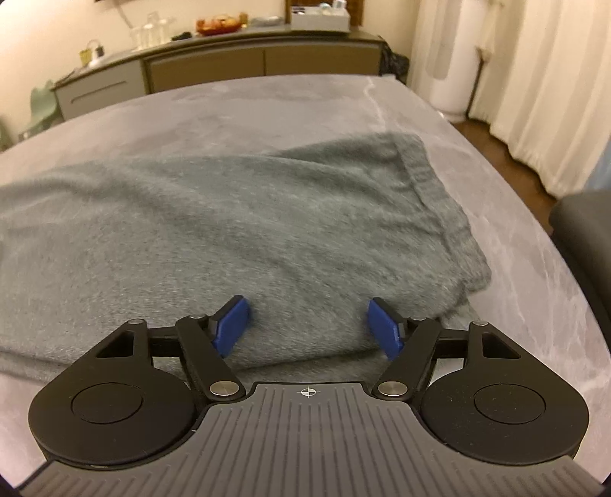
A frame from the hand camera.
**Quick one: depth of the trousers seen at <229, 229>?**
Maybe 15.1 centimetres.

**What's the length of the vector from the trousers seen at <229, 229> to point <254, 123>?**
About 16.0 centimetres apart.

**30 centimetres — is the hemmed leg cuff seen at <439, 199> closer than that to the camera?**
Yes.

**Ranking point <254, 123> and point <438, 268> by distance from the camera, which comes out farther?**
That would be point <254, 123>.

**closest to cam between point <262, 343> and point <434, 78>?**
Point <262, 343> sits closer.

**Please tell me the depth of point <164, 49> as seen from the camera.**
About 87.2 centimetres.

